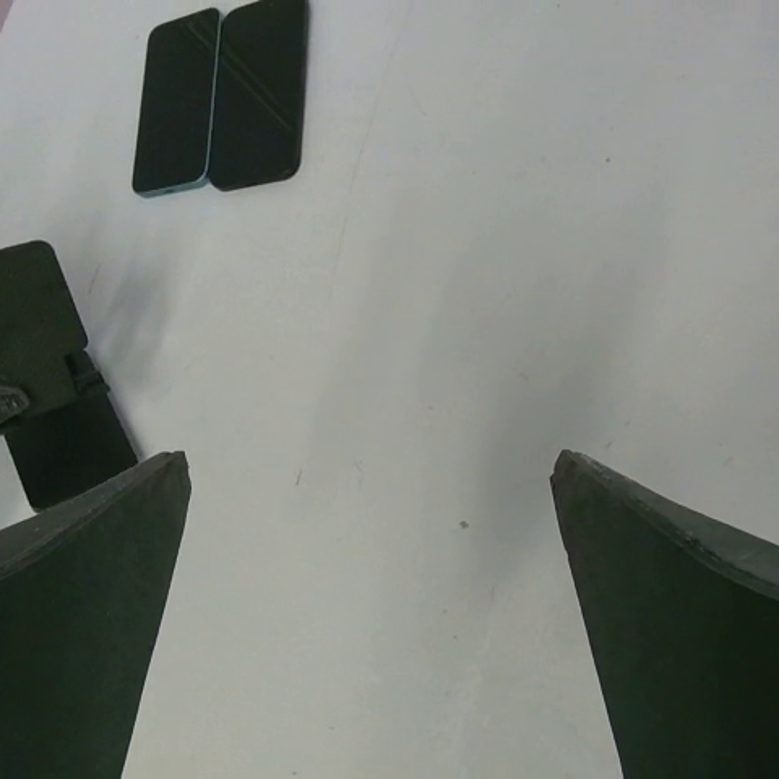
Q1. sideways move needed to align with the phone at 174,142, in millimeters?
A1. Left: 149 mm

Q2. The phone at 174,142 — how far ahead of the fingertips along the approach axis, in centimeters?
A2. Approx. 36.6 cm

